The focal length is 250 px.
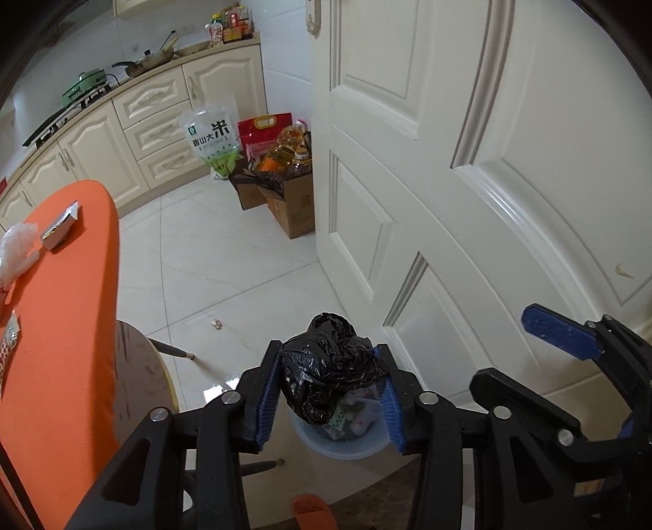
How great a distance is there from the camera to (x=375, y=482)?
22.39 inches

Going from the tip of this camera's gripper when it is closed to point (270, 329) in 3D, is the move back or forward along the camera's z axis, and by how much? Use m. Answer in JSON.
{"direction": "forward", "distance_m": 0.761}

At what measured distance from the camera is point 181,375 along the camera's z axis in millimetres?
769

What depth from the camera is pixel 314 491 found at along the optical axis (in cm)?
55.9

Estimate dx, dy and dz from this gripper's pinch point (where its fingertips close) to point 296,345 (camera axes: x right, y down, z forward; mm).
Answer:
(-12, -3, -23)

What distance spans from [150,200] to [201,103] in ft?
2.156

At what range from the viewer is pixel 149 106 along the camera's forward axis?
2.775 feet

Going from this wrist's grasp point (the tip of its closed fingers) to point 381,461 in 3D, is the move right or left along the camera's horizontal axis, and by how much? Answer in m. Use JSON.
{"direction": "right", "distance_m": 0.177}

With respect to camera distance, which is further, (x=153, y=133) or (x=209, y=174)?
(x=209, y=174)

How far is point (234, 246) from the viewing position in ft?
3.689

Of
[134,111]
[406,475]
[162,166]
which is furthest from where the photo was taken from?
[162,166]

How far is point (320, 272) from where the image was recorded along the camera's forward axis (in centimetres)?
103.0

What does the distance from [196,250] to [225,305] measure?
1.207 feet

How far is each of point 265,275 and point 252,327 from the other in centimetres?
22.9

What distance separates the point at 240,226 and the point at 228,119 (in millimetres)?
603

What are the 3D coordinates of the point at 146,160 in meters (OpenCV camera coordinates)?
(-0.974, -0.615, 1.057)

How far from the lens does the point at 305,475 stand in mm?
590

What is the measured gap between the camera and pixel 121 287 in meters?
1.000

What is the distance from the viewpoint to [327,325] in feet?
0.390

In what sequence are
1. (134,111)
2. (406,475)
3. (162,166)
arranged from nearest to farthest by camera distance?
1. (406,475)
2. (134,111)
3. (162,166)

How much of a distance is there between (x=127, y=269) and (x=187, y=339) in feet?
2.045

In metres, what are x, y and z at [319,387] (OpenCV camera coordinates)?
(-0.002, 0.046, 0.094)

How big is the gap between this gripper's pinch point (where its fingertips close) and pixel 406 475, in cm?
78.4

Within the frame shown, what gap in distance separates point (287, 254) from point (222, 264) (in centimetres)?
29.5

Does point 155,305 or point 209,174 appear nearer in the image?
point 155,305

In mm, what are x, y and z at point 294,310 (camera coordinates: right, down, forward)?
(-110, 141, 936)
